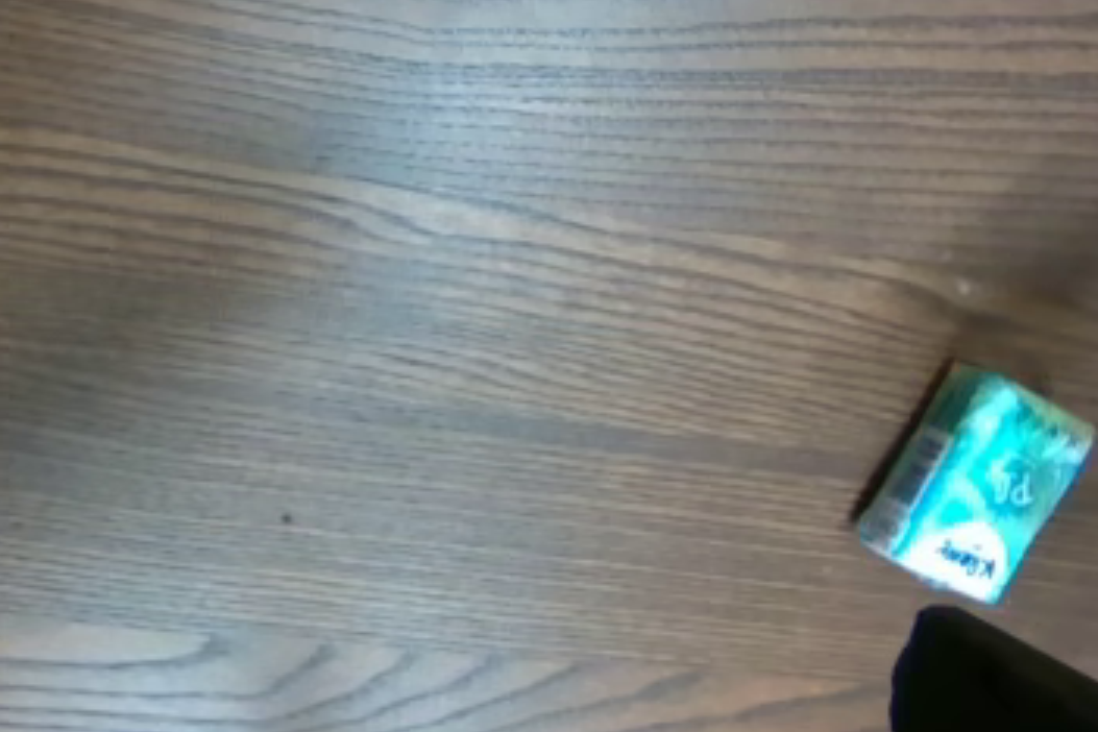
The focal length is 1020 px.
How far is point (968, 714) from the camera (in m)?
0.083
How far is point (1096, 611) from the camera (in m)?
0.408
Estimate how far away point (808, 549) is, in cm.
38.1
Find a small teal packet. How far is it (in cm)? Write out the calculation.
Pixel: (990, 458)
Edge pixels: (921, 574), (1030, 392)
Span in the image = √((1030 − 921)² + (574 − 392)²) = 212 px
Real span ≈ 7.4 cm
Distance from the camera = focal length × real span / span in the image = 1020 × 7.4 / 212 = 35.6 cm
